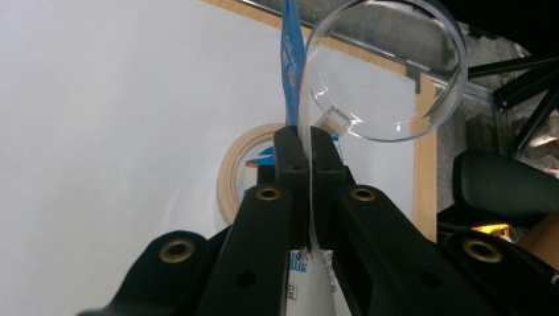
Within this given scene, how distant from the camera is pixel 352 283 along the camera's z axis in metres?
0.07

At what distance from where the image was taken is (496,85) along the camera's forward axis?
1.38 metres

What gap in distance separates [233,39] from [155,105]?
0.11 m

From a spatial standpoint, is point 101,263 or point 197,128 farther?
point 197,128

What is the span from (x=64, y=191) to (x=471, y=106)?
1.53m

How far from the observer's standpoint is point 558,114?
1.19 metres

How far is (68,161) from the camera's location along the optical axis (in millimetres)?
229

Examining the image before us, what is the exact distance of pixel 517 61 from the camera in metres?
1.17

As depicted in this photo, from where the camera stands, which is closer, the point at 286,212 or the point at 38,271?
the point at 286,212

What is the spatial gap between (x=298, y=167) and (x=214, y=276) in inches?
1.76

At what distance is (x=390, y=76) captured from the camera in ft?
1.16

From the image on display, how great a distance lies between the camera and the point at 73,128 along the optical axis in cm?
23.9

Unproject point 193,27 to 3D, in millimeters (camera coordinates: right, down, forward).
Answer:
(-91, -139, 303)

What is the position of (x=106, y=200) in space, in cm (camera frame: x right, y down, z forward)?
(-13.7, 3.4, 22.7)

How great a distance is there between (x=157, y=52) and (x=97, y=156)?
0.12 m

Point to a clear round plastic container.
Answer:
[389,72]

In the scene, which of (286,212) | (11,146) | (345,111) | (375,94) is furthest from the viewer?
(375,94)

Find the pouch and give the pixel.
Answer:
(291, 72)

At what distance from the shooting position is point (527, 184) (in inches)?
15.15
